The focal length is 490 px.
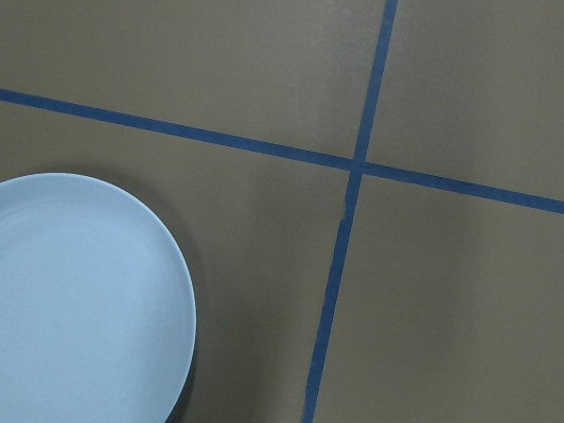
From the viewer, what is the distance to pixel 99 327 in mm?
387

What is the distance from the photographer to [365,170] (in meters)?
0.402

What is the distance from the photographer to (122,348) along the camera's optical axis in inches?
15.08

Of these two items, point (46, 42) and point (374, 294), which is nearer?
point (374, 294)

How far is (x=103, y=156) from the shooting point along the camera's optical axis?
41.5cm

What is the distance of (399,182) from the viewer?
39.8 centimetres

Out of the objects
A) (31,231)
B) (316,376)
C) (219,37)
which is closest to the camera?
(316,376)

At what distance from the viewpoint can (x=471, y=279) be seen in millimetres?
382

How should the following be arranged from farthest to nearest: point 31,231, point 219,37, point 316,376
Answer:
point 219,37, point 31,231, point 316,376

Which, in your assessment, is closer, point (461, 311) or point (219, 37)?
point (461, 311)

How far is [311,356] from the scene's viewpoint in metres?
0.377

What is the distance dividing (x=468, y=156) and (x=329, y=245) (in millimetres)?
137

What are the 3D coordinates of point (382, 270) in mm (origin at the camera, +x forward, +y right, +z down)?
(386, 79, 47)

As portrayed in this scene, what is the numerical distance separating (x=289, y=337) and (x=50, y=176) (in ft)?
0.736

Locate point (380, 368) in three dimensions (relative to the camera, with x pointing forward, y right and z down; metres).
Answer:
(0.373, 0.075, 0.119)

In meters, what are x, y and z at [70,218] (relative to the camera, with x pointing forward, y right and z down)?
(0.401, -0.171, 0.006)

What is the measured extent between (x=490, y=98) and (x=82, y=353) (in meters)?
0.389

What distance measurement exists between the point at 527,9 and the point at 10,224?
474mm

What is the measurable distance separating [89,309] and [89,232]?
0.197 feet

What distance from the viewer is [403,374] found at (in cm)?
37.2

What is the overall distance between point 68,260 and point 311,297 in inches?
7.69

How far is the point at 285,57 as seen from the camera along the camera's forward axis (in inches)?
16.67
